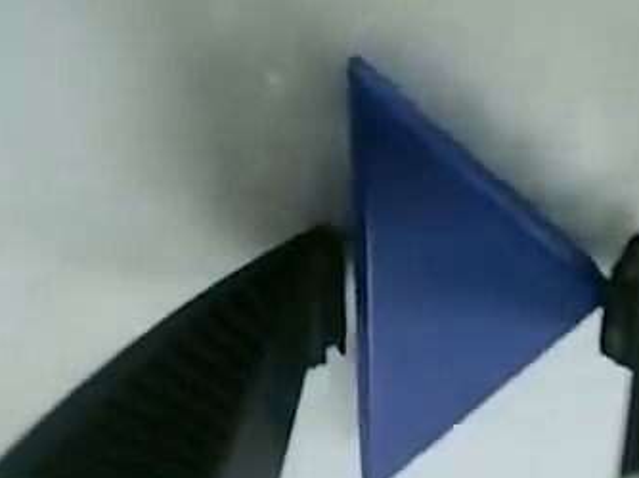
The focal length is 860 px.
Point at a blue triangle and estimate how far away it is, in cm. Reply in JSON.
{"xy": [469, 282], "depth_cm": 11.2}
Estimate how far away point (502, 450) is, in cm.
13.6
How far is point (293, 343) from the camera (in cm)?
10.7
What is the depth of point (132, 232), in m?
0.112
